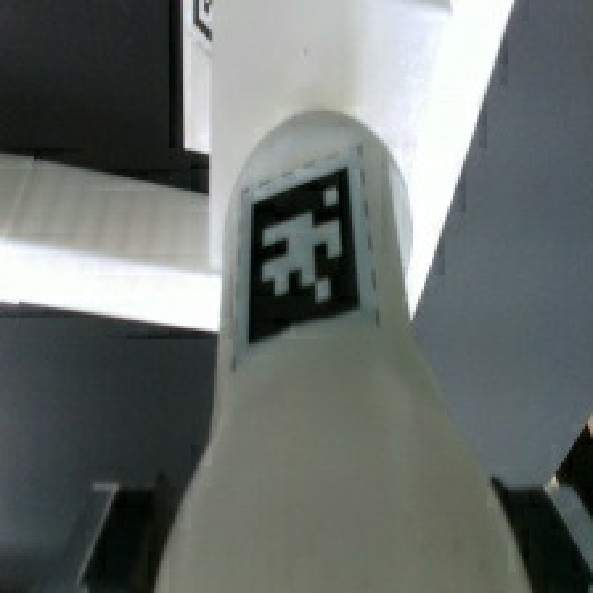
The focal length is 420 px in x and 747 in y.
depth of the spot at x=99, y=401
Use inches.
9.9 in
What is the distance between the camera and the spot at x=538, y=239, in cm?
21.8 cm
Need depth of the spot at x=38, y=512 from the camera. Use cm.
29.9 cm
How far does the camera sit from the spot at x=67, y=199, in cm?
17.6 cm
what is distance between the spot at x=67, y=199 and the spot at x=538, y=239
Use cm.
22.6 cm
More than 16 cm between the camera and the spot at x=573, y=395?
Yes
